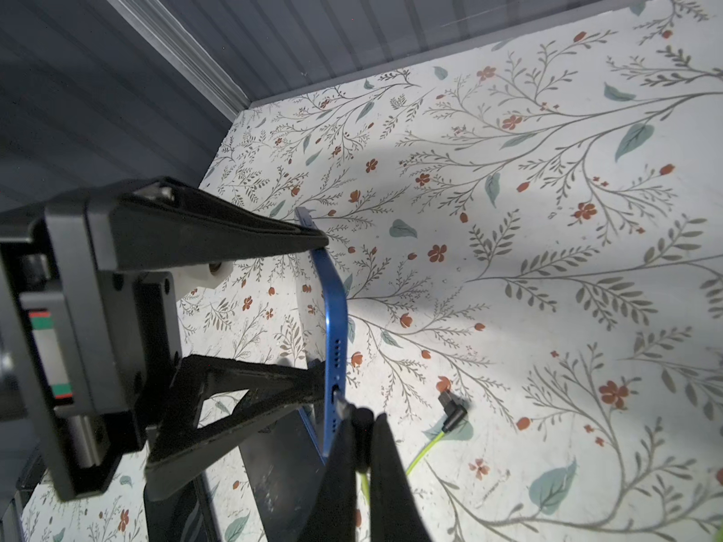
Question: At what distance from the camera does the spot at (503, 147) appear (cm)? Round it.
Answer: 27

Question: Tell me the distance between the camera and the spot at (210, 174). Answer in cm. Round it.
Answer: 57

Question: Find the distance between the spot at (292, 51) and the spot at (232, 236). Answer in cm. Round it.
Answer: 51

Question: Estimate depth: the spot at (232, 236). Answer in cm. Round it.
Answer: 10

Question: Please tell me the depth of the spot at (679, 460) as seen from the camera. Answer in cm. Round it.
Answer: 15

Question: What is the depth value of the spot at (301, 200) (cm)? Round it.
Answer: 39

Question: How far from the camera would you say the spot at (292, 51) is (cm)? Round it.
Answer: 49

